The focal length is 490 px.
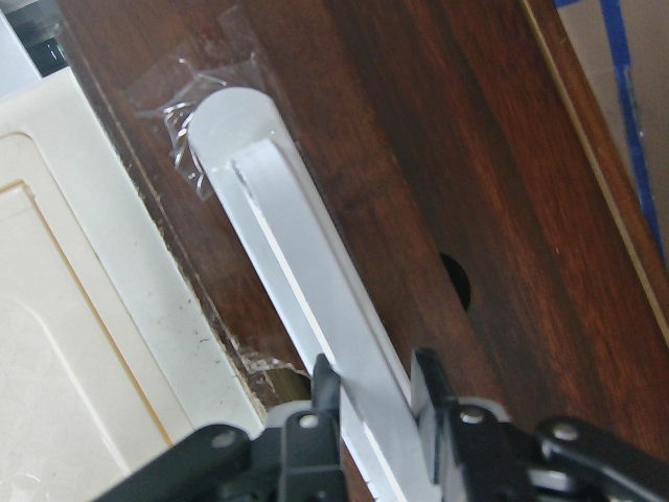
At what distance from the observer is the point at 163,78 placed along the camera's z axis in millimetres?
182

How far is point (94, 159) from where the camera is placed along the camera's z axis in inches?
8.20

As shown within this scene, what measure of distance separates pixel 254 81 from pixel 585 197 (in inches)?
6.38

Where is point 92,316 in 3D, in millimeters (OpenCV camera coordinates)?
(-109, 29, 213)

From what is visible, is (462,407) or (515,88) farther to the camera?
(515,88)

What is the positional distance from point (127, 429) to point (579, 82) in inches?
10.29

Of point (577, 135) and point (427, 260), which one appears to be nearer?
point (427, 260)

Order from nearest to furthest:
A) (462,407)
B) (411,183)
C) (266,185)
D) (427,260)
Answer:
1. (462,407)
2. (266,185)
3. (427,260)
4. (411,183)

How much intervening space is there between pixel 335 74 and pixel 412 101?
0.047 meters

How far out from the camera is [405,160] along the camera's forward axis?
0.222m

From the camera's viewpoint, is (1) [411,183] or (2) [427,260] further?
(1) [411,183]

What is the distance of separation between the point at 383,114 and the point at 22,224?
0.162m

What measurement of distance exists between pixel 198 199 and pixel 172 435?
4.31 inches

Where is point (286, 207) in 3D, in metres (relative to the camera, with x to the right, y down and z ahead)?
(-0.016, -0.012, 0.142)

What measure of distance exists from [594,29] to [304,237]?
167mm

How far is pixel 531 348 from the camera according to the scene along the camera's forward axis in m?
0.234

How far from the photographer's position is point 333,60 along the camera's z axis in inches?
7.41

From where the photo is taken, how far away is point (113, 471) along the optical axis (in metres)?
0.217

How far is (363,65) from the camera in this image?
0.712 ft

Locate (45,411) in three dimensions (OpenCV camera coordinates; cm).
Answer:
(-13.0, 7.1, 21.3)

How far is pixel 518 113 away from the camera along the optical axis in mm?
227

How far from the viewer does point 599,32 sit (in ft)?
0.691

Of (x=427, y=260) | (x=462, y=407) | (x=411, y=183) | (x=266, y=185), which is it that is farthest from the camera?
(x=411, y=183)
